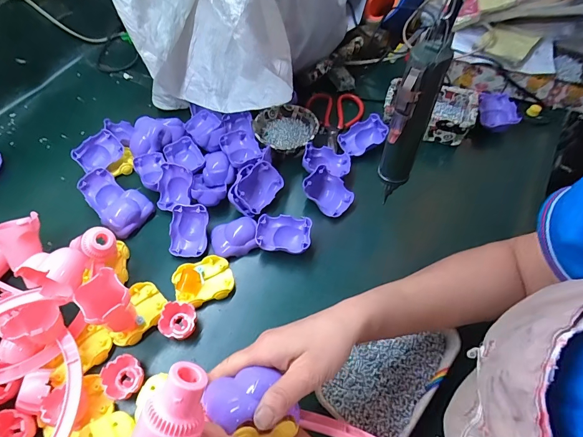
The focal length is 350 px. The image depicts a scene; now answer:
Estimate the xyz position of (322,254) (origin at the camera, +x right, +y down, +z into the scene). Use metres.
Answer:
(0.044, 0.057, 0.551)

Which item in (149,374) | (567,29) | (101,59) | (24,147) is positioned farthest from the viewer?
(101,59)

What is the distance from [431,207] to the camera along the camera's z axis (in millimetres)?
642

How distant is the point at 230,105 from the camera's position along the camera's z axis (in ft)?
2.12

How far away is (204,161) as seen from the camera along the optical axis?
602 mm

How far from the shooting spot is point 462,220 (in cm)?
64.2

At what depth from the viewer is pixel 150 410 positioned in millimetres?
216

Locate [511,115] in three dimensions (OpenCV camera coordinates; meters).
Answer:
(0.381, -0.181, 0.668)

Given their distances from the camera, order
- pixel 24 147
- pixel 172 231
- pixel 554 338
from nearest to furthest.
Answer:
pixel 554 338 → pixel 172 231 → pixel 24 147

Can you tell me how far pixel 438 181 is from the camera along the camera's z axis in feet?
2.16

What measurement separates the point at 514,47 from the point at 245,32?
0.60 m

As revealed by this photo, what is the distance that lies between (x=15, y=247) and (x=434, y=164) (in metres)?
0.69

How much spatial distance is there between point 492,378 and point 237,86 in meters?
0.59

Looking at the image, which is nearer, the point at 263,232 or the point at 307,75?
the point at 263,232

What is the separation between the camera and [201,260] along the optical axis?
0.50 m

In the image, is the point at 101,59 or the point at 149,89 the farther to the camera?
the point at 101,59

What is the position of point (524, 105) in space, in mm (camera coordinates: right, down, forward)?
(442, -218, 737)

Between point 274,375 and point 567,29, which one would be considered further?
point 567,29

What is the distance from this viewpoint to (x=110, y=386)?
40.9 centimetres

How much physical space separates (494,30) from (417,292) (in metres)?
0.65

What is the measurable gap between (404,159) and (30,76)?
0.84 metres

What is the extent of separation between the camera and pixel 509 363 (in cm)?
26.3

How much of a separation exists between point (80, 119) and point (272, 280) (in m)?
0.56
